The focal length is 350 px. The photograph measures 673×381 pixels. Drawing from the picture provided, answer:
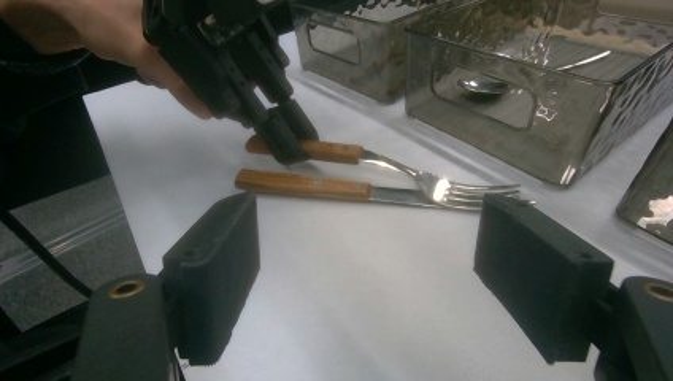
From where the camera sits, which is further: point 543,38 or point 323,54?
point 543,38

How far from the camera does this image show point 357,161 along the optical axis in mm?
250

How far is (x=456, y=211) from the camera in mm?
225

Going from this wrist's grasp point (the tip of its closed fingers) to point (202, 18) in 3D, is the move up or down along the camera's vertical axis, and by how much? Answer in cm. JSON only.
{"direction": "up", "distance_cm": 10.2}

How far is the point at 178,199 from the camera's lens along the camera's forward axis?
0.262 m

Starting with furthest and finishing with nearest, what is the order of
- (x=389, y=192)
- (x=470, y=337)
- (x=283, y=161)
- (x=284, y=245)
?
1. (x=283, y=161)
2. (x=389, y=192)
3. (x=284, y=245)
4. (x=470, y=337)

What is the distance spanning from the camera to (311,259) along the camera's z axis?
0.208 metres

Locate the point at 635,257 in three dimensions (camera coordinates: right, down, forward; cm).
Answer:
(16.4, 3.7, 18.7)

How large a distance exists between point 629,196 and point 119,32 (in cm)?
31.5

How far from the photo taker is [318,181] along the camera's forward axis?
24.2cm

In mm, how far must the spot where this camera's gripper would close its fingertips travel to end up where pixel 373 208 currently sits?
123

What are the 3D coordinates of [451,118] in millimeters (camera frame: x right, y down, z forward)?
(92, -58, 274)

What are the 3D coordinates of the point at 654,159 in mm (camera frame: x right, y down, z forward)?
(165, -16, 178)

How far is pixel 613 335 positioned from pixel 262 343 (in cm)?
14.9

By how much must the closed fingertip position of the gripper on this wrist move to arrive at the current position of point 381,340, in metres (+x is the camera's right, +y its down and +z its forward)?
(0.013, 0.067, 0.056)

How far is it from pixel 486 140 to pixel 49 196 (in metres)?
1.556

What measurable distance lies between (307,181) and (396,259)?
8.3cm

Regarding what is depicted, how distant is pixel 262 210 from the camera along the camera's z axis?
24.4 cm

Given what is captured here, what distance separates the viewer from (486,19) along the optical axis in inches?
12.99

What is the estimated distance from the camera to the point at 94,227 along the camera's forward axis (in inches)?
47.94

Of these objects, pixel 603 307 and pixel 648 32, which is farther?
pixel 648 32

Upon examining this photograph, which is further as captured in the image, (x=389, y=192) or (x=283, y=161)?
(x=283, y=161)

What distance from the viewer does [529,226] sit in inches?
3.13

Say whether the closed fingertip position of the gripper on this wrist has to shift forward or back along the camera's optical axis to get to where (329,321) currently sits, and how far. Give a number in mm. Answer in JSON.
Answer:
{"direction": "forward", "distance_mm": 66}

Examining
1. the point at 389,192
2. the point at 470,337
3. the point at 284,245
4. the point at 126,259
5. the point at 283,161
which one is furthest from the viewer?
the point at 126,259

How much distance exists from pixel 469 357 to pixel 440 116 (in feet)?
0.616

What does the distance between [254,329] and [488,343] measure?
0.378 feet
